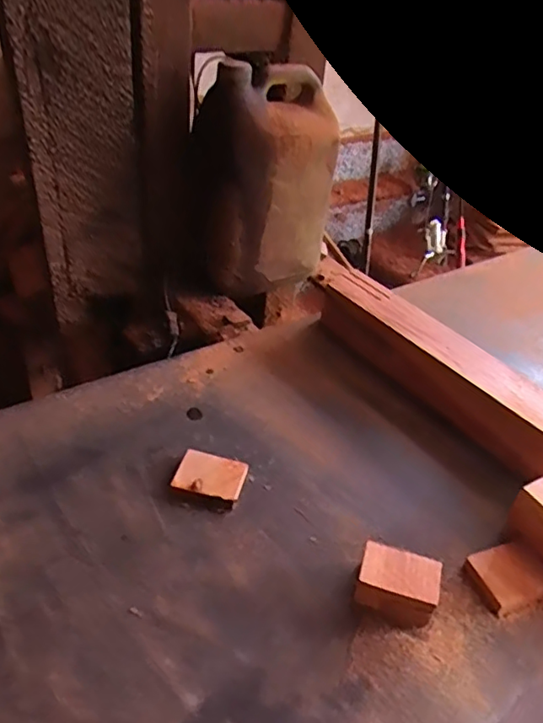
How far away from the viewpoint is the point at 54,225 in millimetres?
713

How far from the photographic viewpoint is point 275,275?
32.26 inches

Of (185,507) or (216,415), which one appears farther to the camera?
(216,415)

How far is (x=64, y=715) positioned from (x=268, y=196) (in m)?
0.580

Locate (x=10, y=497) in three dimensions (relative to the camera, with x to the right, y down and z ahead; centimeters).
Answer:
(-20.5, 10.7, 45.8)

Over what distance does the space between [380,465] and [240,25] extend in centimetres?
56.3

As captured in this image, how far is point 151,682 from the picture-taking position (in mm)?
366

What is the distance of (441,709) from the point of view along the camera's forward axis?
369mm

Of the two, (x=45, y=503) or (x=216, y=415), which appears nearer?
(x=45, y=503)

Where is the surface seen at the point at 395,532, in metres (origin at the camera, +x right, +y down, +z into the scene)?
(0.100, 0.139, 0.471)

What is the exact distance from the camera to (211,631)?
395 mm

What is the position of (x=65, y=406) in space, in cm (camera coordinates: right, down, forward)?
(-19.2, 4.2, 54.2)

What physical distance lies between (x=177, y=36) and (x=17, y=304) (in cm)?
69.2

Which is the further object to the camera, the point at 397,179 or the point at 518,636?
the point at 397,179

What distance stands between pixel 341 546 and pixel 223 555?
0.093m

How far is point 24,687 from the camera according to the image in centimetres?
35.7

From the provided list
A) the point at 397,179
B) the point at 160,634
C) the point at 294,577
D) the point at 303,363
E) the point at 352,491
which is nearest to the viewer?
the point at 160,634

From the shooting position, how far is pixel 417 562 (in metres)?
0.421

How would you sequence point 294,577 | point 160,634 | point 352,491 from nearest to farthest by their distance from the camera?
point 160,634, point 294,577, point 352,491

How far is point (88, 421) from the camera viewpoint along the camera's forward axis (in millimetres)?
533

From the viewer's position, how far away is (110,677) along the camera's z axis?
14.52 inches

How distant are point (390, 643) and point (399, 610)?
1.05 inches

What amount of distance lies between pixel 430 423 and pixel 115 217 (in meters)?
0.473
